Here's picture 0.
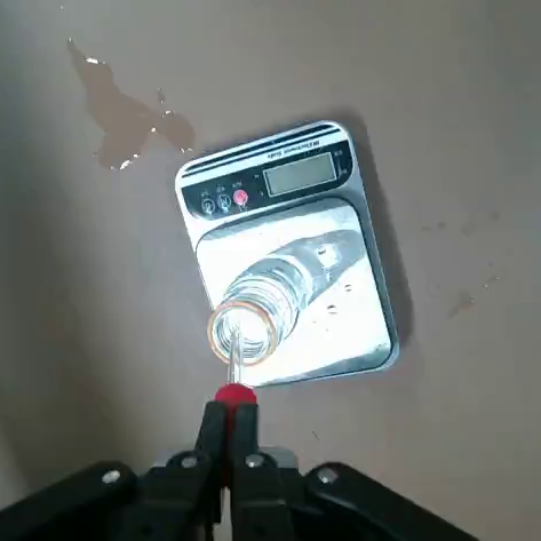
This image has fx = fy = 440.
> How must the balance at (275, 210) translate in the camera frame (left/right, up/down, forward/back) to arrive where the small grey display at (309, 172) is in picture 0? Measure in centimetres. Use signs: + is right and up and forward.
(2.5, 2.8, -1.2)
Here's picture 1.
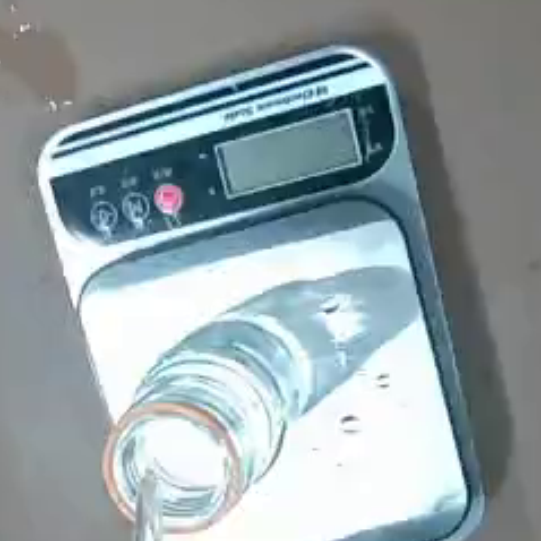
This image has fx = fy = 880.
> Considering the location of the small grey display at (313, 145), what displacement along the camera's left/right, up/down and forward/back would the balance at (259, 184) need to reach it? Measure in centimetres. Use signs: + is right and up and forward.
(2.0, 1.3, -0.8)
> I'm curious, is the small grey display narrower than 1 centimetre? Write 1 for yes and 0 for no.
0
